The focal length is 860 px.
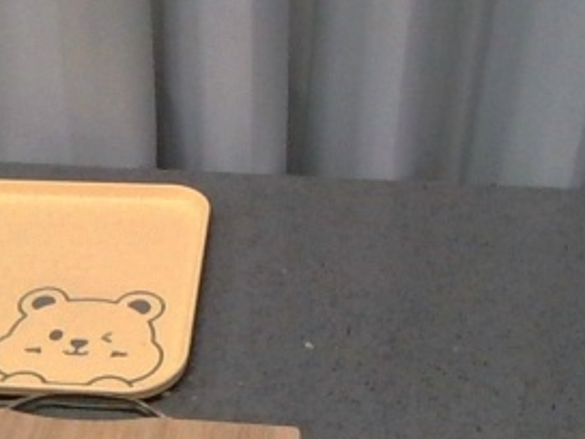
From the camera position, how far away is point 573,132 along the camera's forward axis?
69.7 cm

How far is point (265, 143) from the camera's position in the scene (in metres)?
0.71

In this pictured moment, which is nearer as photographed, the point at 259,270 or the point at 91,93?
the point at 259,270

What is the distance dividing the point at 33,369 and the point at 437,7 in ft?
1.31

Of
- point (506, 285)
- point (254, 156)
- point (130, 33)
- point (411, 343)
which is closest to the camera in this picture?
point (411, 343)

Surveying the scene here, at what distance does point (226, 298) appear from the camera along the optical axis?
0.58 meters

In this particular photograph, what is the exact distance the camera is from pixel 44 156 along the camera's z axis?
2.365ft

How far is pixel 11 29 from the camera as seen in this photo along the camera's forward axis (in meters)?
0.66

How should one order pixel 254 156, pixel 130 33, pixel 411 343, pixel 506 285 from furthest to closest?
pixel 254 156 > pixel 130 33 > pixel 506 285 > pixel 411 343

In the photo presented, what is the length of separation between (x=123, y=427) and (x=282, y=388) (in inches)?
3.90

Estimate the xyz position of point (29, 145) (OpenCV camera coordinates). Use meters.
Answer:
(-0.227, -0.064, 0.718)

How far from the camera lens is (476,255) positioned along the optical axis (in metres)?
0.63

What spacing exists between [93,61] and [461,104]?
0.31 meters

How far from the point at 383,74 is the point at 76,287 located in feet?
0.96

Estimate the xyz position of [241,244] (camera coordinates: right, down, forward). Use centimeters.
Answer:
(-3.8, 1.8, 63.3)

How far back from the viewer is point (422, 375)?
1.703 ft

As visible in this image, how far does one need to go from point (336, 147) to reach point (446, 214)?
11.3 cm

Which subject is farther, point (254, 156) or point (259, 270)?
point (254, 156)

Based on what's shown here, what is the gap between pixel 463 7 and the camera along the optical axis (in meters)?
0.68

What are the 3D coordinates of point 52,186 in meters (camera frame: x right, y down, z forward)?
(-0.193, -0.027, 0.675)

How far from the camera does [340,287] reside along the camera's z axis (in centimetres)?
59.2

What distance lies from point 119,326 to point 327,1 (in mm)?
307

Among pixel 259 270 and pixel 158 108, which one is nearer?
pixel 259 270
